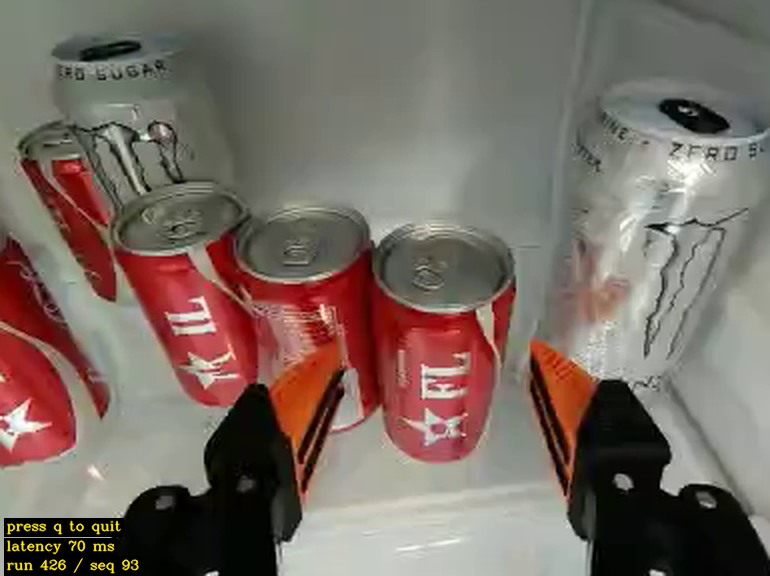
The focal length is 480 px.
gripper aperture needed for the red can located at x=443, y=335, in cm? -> 4.9 cm
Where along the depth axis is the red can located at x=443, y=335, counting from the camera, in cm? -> 17.0 cm
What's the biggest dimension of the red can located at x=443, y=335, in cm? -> 10.7 cm
